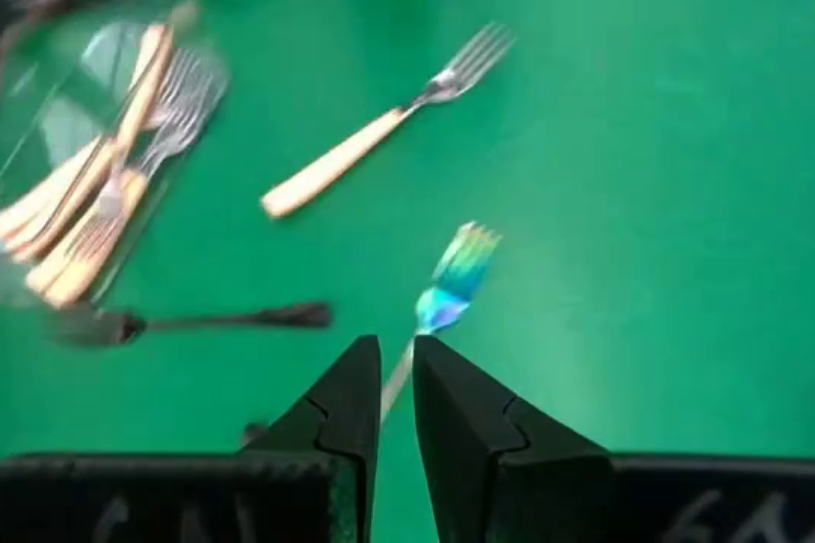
In the wrist camera, up or down from the end effector centerline, how far is the tan-handled fork at (372, 136) in cm? Answer: 2.5cm up
Which way is the blue-handled fork at (453, 279), left or right of the gripper jaws? Answer: right
find the forward offset of the blue-handled fork at (453, 279) from the fingertips along the gripper's pointing direction
In cm, please. Answer: 20.0cm
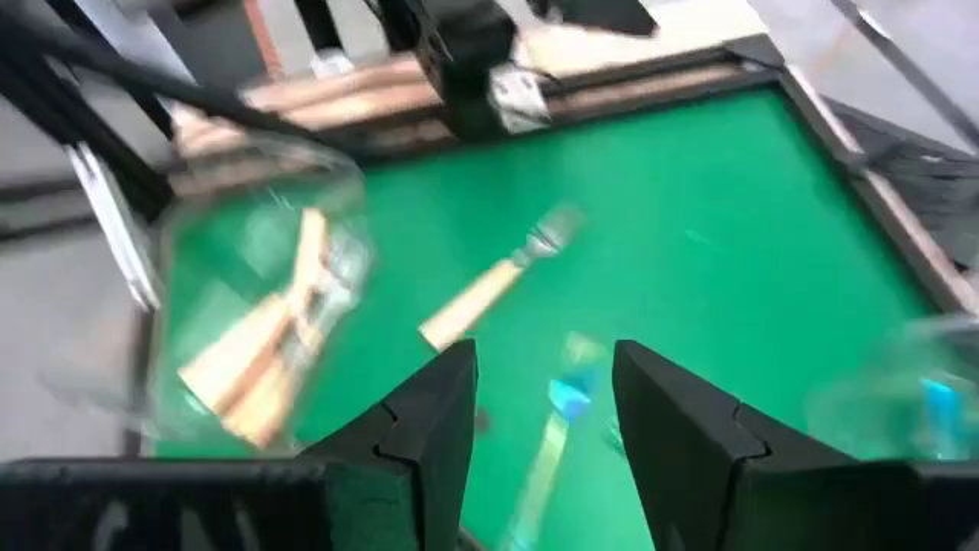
In the wrist camera, up or down from the end effector centerline, how far is the blue-handled fork at (563, 400) in cm? Answer: 19.8cm down
Which way is the blue-handled fork at (563, 400), left or right of the gripper jaws? Answer: right
find the forward offset of the blue-handled fork at (563, 400) from the fingertips along the gripper's pointing direction
In cm, please. Answer: 27.7cm
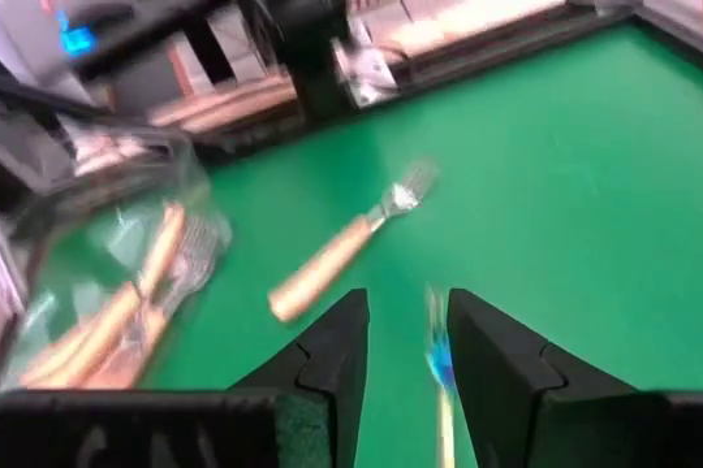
In the wrist camera, up or down from the end effector centerline, how far is the blue fork at (439, 371) in cm? Answer: 13.8cm down
Which way is the blue fork at (439, 371), left or right of the gripper jaws? Answer: right
find the forward offset of the blue fork at (439, 371) from the fingertips along the gripper's pointing direction
In cm, please. Answer: 15.0cm
